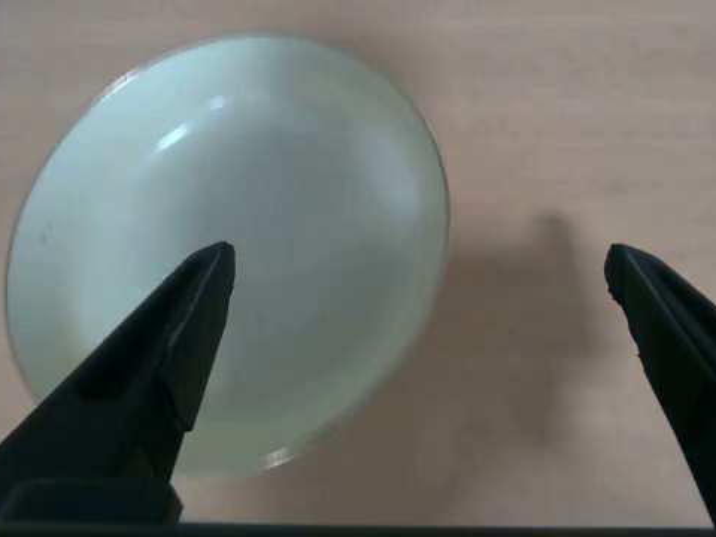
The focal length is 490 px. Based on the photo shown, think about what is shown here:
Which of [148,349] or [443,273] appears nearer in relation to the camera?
[148,349]

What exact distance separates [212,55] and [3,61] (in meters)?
0.11

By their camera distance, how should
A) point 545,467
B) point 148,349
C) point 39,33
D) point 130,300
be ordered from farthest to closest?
point 39,33, point 130,300, point 545,467, point 148,349

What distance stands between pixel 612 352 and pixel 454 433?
4.7cm

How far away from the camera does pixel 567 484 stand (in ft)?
0.38

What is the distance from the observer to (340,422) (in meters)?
0.13

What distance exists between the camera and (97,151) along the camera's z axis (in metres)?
0.16

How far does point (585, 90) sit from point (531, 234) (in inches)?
2.19

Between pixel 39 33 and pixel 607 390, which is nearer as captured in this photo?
pixel 607 390

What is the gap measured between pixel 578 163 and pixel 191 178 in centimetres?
12.5

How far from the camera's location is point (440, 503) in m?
0.12

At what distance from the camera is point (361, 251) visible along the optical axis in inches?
5.83

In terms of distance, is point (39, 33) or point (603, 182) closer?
point (603, 182)

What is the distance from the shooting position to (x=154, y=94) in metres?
0.16

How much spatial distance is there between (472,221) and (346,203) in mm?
39

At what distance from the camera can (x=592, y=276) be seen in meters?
0.13

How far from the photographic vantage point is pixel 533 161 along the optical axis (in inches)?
5.88

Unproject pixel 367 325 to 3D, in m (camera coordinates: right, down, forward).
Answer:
(0.003, 0.016, 0.139)

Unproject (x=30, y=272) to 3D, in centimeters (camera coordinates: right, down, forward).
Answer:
(-10.2, 0.1, 15.9)

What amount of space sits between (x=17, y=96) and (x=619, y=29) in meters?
0.23

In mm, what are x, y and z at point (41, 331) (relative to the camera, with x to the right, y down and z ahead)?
(-97, 19, 156)

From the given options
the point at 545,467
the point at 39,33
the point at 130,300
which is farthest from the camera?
the point at 39,33

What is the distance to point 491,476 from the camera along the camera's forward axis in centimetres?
12.1
